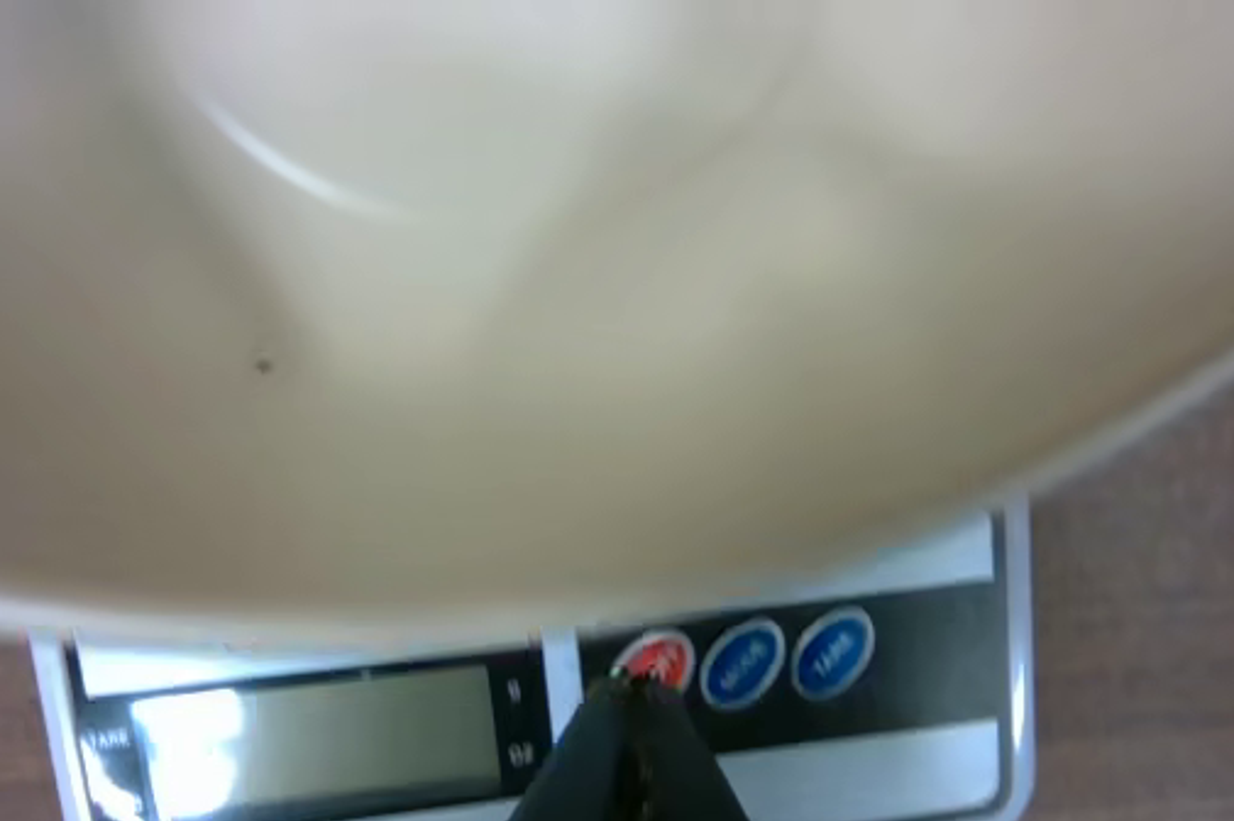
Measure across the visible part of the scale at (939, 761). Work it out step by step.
Physical size ≈ 15.1 cm
Edges: (61, 806), (1030, 673)
Size in pixels = sqrt((1030 - 61)^2 + (806 - 673)^2) = 978 px
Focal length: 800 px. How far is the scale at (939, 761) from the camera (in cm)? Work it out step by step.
Distance = focal length * physical size / size in pixels = 800 * 15.1 / 978 = 12.4 cm
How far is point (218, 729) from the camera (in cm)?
11.7
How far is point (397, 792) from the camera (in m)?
0.120
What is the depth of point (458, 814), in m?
0.122
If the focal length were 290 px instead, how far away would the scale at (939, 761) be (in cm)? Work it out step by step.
Distance = focal length * physical size / size in pixels = 290 * 15.1 / 978 = 4.5 cm
